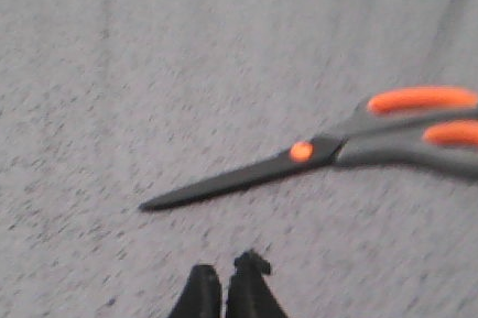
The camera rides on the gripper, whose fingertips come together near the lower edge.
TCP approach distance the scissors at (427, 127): 16.9cm
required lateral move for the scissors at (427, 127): right
